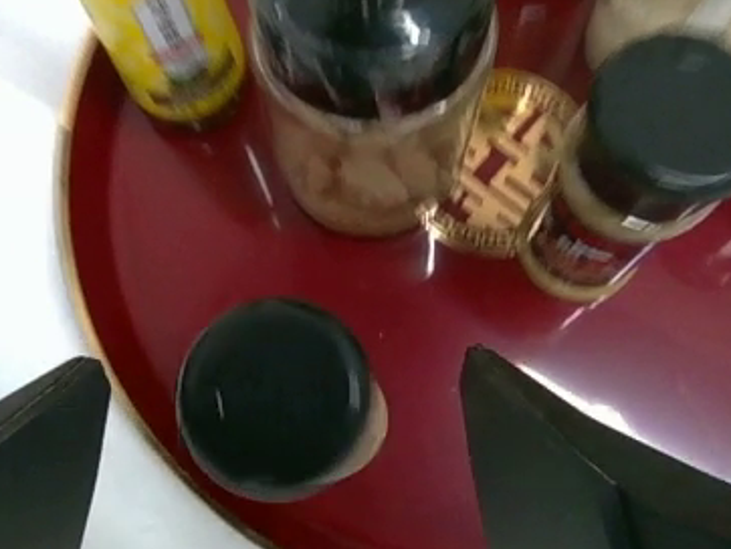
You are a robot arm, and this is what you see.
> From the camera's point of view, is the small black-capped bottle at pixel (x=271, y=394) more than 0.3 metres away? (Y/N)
N
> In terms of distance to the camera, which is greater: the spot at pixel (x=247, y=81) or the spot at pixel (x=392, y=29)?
the spot at pixel (x=247, y=81)
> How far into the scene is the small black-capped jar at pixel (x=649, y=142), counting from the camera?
0.172 metres
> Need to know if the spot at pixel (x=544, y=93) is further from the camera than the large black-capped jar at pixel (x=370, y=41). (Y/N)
Y
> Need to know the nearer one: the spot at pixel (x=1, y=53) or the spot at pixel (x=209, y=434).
the spot at pixel (x=209, y=434)
